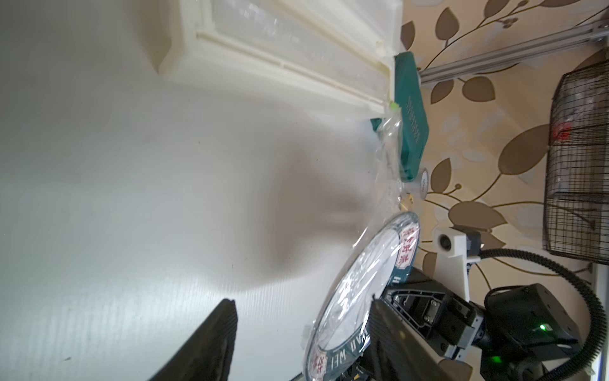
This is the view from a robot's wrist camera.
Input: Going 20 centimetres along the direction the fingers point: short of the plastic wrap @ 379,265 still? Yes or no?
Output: No.
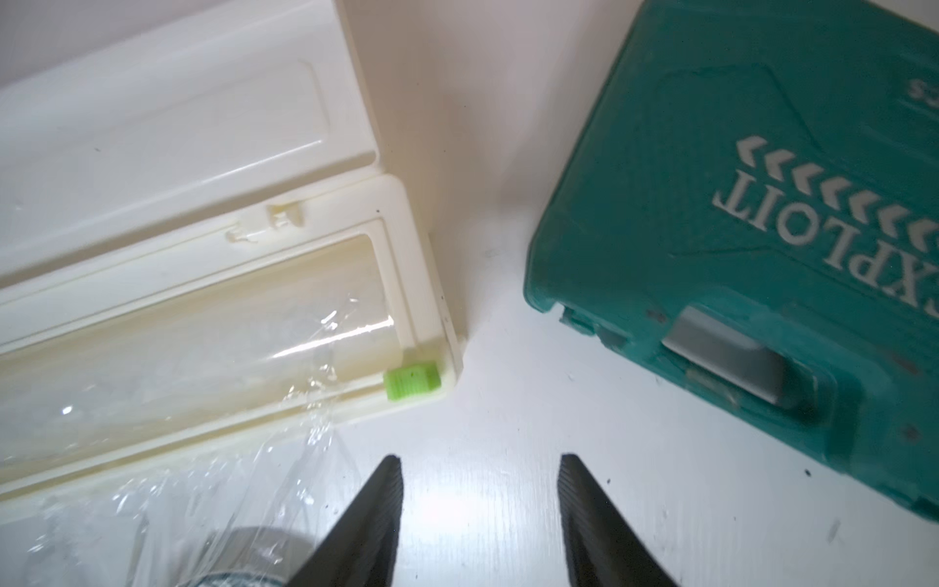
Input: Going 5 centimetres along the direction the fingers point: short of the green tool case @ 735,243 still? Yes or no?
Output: Yes.
